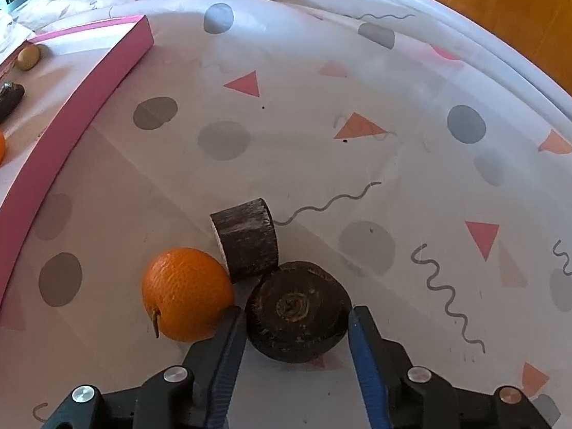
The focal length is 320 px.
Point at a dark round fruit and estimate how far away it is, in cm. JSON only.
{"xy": [298, 308], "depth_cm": 11.2}
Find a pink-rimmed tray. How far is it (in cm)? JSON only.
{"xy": [98, 45], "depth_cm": 22.0}
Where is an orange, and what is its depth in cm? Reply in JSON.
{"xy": [184, 287], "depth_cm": 11.2}
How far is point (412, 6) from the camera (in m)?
0.258
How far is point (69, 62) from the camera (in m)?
0.216
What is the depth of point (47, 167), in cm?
14.8
